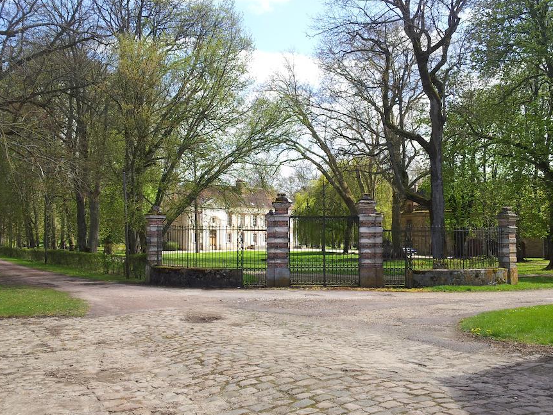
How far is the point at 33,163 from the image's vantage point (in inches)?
587

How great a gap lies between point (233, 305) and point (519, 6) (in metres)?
21.0

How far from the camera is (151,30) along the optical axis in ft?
92.6

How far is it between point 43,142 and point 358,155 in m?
21.3

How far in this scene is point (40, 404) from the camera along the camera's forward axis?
5830 mm

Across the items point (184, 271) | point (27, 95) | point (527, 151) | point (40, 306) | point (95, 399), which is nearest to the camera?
point (95, 399)

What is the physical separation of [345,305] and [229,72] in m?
15.7

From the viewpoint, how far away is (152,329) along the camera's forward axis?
10433mm

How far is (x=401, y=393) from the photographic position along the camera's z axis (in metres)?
5.76

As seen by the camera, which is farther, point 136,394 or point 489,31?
point 489,31

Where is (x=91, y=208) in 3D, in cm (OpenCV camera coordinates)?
(-1067, 8, 3038)

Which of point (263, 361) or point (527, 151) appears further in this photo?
point (527, 151)

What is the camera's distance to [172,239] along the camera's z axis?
2213 centimetres

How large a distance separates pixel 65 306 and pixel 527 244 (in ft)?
154

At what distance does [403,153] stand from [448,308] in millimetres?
22492

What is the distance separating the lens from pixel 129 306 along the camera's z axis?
45.7 feet

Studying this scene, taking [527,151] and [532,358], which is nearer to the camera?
[532,358]

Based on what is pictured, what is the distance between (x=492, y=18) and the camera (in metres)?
25.6

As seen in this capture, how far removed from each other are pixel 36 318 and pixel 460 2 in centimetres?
2212

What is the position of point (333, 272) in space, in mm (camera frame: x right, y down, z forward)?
(2265, 2586, 20948)

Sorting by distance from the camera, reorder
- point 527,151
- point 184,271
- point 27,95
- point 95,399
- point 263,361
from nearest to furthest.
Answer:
point 95,399, point 263,361, point 27,95, point 184,271, point 527,151

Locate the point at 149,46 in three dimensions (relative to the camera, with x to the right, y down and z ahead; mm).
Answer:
(-5723, -7236, 23762)

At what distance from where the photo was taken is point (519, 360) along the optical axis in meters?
7.71
